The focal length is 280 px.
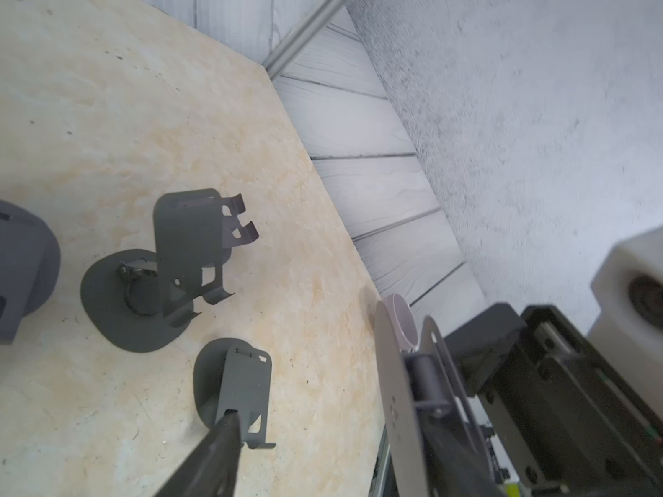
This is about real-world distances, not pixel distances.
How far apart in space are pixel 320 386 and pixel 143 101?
391 mm

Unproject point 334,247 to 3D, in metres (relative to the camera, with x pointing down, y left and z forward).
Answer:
(0.001, -0.006, 0.603)

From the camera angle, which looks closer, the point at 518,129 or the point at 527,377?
the point at 527,377

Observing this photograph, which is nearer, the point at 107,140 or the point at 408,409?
the point at 408,409

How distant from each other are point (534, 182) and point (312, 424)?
591mm

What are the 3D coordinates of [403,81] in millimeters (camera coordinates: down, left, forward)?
(-330, -152, 627)

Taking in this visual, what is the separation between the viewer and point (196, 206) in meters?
0.18

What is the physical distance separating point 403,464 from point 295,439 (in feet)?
0.84

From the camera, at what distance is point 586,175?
554 mm

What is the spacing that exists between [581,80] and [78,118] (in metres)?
0.74

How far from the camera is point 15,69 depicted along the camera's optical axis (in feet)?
0.72

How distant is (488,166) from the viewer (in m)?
0.61

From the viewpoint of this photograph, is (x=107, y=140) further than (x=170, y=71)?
No

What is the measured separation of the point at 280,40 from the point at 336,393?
696 mm

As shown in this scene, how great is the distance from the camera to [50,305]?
6.90 inches

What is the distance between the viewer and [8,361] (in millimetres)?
150

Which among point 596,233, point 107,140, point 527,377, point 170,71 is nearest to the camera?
point 527,377

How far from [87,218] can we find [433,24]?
0.67m

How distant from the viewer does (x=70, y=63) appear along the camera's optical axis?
0.862ft

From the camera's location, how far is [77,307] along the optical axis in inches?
7.38

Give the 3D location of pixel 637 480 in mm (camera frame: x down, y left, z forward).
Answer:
(77, -108, 100)

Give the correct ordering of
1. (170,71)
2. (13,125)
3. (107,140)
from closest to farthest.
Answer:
(13,125), (107,140), (170,71)

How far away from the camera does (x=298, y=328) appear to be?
1.267 feet
